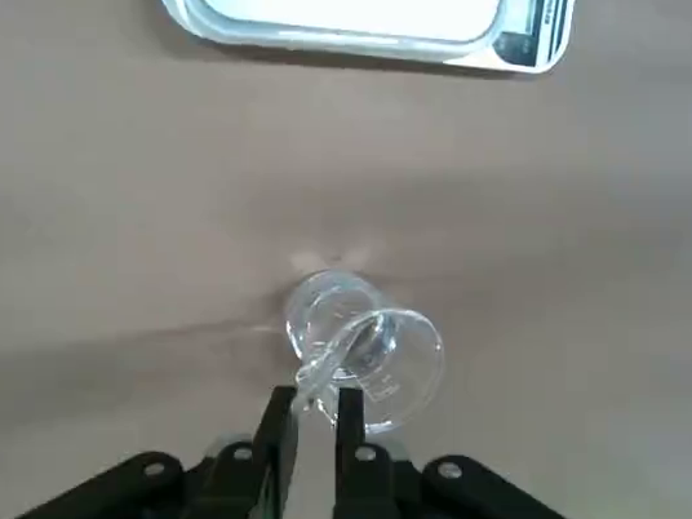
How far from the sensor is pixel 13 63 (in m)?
0.201

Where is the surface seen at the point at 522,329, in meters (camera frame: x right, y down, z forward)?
(0.114, 0.045, 0.323)

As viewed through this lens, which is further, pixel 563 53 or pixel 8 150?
pixel 563 53

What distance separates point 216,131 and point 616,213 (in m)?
0.257

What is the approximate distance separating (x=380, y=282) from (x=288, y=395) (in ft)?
0.469

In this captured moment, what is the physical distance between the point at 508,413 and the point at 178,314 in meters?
0.225

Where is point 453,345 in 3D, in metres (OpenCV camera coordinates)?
(0.066, 0.053, 0.308)

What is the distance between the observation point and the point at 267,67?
9.18 inches

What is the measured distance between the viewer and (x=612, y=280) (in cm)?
33.9

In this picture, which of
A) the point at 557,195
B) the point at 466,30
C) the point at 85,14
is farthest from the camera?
the point at 557,195

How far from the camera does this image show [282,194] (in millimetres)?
250

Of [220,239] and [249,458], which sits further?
[220,239]

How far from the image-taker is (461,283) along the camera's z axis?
29.9 cm

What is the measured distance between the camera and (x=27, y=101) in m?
0.205

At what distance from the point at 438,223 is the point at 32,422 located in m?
0.229

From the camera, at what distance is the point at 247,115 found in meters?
0.235

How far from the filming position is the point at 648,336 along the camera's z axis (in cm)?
36.4
